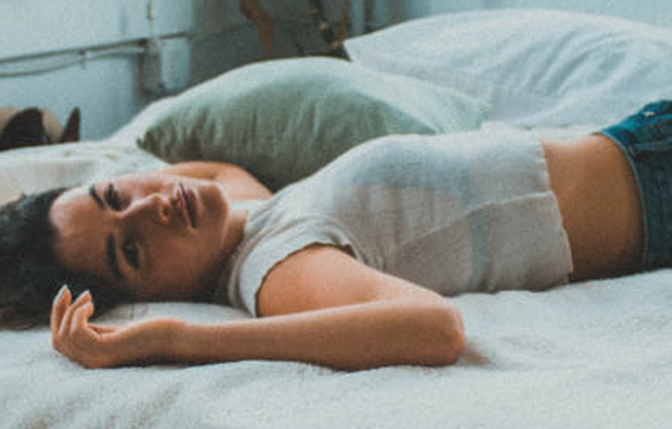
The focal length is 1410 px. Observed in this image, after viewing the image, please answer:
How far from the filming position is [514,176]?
1.79 metres

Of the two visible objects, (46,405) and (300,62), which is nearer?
(46,405)

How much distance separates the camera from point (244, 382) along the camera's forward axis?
1460 mm

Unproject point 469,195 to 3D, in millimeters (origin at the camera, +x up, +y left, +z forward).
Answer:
(24, -168, 1766)

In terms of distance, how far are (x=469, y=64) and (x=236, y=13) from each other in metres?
1.20

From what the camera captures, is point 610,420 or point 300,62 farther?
point 300,62

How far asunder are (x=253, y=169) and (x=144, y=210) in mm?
702

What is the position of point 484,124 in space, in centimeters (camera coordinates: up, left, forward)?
(17, -29, 270)

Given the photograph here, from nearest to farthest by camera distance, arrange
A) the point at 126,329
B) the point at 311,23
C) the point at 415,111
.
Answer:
the point at 126,329 < the point at 415,111 < the point at 311,23

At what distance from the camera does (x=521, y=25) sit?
293cm

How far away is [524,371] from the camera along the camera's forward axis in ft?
4.87

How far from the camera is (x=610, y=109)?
260 cm

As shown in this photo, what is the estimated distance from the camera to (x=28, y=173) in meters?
2.35

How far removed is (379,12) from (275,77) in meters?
1.48

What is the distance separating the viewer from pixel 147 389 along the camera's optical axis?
1447mm

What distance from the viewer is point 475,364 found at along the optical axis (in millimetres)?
1516

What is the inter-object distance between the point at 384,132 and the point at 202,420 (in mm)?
1063

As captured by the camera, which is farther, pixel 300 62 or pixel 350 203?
pixel 300 62

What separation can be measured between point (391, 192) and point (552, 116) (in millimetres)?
1010

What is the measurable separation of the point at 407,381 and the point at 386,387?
0.03 metres

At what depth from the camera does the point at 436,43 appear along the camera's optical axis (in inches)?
117

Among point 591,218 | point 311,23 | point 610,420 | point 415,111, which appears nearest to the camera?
point 610,420

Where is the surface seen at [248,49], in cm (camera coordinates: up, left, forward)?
(47, 25, 399)
